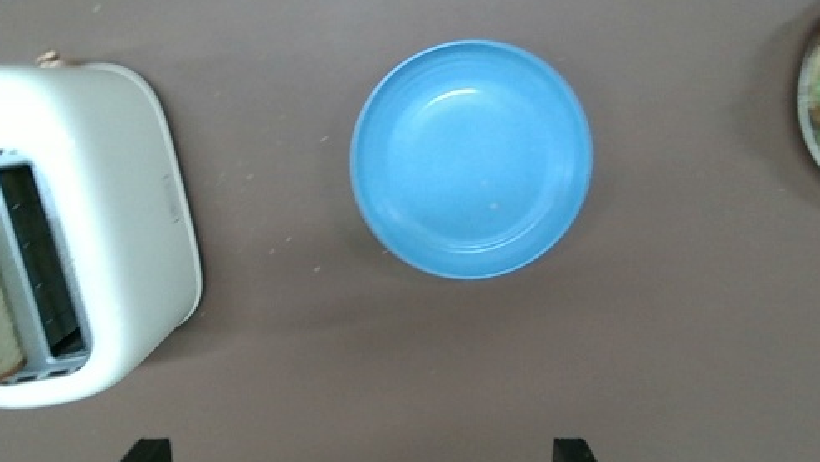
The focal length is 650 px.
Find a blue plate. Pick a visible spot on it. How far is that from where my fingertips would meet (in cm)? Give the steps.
Where the fingertips would meet: pixel (365, 451), depth: about 16.4 cm
Blue plate: pixel (472, 142), depth: about 54.8 cm
Ahead = object depth - fingertip depth = 54.8 - 16.4 = 38.4 cm
Right of the fingertips: about 6.7 cm
Down from the fingertips: about -11.8 cm
Straight-line distance = sqrt(ahead^2 + right^2 + down^2) = sqrt(38.4^2 + 6.7^2 + (-11.8)^2) = 40.7 cm
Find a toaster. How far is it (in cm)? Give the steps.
Pixel: (62, 152)
Edge pixels: (2, 66), (85, 396)
Apparent size = sqrt((85 - 2)^2 + (396 - 66)^2) = 340 px
Physical size: about 21.7 cm
Depth = focal length * physical size / apparent size = 650 * 21.7 / 340 = 41.5 cm
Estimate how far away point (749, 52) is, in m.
0.54
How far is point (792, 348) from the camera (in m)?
0.59
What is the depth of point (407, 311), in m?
0.58
